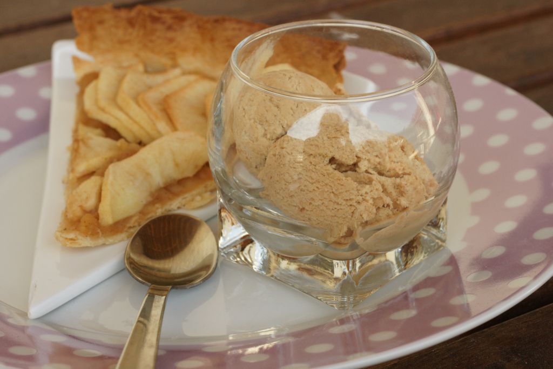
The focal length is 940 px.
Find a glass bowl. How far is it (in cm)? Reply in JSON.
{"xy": [331, 141], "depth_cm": 26.7}
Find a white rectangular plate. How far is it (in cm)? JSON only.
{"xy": [49, 253], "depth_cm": 30.9}
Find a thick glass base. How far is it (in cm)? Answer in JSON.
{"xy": [326, 270], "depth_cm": 29.0}
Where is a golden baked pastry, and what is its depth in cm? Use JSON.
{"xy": [153, 113], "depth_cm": 36.4}
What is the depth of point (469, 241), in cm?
30.9
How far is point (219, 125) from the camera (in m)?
0.29
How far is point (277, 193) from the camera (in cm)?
27.6
